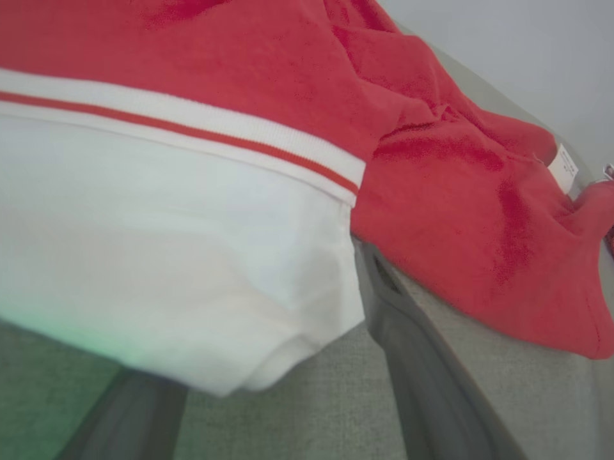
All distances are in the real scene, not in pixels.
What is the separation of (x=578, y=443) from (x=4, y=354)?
0.310 metres

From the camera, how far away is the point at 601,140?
73.1 cm

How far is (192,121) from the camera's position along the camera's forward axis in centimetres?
10.3

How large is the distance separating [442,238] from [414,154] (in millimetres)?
47

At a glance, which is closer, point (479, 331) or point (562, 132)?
point (479, 331)

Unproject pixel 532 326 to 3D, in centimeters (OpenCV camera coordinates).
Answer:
(12.8, 5.5, 17.6)

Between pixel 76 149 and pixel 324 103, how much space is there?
0.085 meters

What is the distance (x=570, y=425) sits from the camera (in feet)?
0.649

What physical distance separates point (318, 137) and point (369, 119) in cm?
2.7

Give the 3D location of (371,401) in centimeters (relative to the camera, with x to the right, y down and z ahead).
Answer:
(2.5, 6.6, 11.6)

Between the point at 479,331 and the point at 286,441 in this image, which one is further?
the point at 479,331

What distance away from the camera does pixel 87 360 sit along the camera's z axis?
0.074 meters

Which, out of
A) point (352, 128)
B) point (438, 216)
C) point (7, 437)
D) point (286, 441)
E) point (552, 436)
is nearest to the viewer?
point (7, 437)

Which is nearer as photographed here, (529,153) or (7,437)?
(7,437)

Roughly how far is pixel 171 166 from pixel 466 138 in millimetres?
162

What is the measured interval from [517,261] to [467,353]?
0.058 metres

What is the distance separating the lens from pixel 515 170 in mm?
210

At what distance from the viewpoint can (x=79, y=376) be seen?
7.2cm

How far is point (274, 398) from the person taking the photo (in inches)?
3.79

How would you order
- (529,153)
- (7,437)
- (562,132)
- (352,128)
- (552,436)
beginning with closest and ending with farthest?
(7,437)
(352,128)
(552,436)
(529,153)
(562,132)

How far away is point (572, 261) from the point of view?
0.181 m

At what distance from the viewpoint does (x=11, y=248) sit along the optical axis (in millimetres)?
71

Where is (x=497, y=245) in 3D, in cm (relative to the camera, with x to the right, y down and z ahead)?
(10.6, 0.9, 17.5)
